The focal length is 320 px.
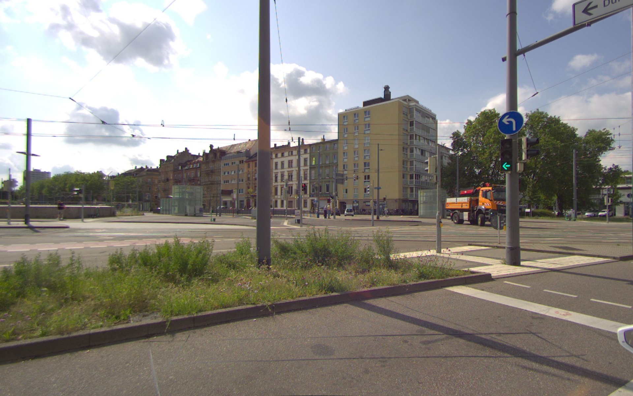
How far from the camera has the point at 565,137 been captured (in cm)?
6179

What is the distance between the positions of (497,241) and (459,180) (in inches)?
2096

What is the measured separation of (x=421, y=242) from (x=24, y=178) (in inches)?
1048

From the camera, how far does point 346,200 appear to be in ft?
243

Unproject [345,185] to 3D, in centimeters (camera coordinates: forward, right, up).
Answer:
(7431, 612, 335)

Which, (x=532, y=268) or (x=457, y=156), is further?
(x=457, y=156)

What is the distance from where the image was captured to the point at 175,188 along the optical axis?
47.1 m

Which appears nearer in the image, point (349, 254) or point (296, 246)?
point (349, 254)

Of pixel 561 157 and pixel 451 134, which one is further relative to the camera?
pixel 451 134

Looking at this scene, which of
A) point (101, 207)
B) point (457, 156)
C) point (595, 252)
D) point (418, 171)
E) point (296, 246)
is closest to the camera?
point (296, 246)

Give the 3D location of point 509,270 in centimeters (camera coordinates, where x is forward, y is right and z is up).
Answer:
(727, 427, -150)

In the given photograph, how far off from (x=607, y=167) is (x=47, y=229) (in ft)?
277

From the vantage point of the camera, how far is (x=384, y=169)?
222 ft

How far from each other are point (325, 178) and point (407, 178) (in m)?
19.5

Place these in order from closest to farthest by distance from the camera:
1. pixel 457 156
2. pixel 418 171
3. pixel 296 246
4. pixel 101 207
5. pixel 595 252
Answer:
1. pixel 296 246
2. pixel 595 252
3. pixel 101 207
4. pixel 457 156
5. pixel 418 171

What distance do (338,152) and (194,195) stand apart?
37.8m

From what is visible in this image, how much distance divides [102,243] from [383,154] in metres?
61.1

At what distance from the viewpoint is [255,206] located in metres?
6.34

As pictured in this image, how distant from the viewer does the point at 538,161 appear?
59620 mm

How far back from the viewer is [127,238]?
13253 millimetres

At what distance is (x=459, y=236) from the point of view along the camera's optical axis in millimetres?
15426

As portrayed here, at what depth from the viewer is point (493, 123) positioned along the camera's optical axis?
8.58 metres

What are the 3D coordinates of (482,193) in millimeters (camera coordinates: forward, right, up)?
(28307, 14286, 563)
